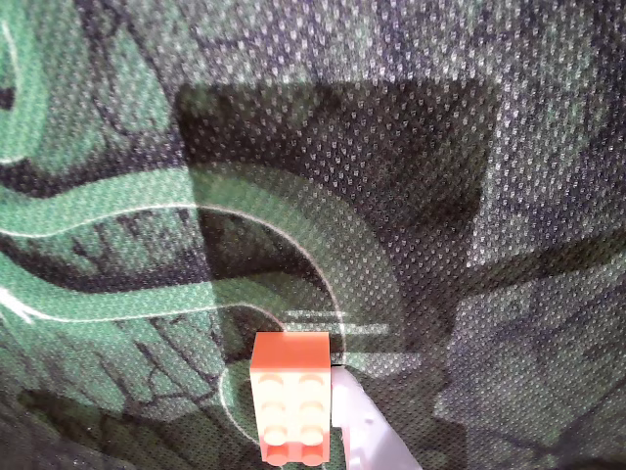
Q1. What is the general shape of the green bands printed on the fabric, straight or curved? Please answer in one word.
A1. Curved

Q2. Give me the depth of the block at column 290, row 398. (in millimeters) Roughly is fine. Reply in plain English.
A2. Looks like 85 millimeters.

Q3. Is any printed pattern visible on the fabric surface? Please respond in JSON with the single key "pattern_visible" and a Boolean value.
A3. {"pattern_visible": true}

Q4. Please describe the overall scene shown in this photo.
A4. The photo shows a dark, textured fabric surface printed with green, curving bands edged by thin pale lines. An orange studded toy brick appears near the bottom of the view, beside a pale gripper finger. A large, dark shadow falls across the middle of the fabric.

